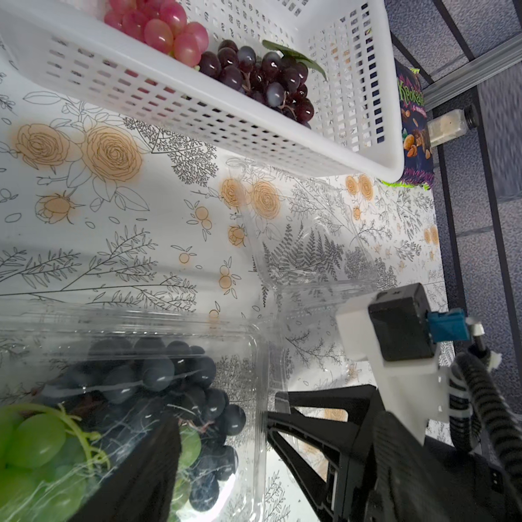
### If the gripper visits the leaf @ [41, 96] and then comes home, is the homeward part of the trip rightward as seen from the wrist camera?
Yes.

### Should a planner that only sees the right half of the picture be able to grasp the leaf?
No.

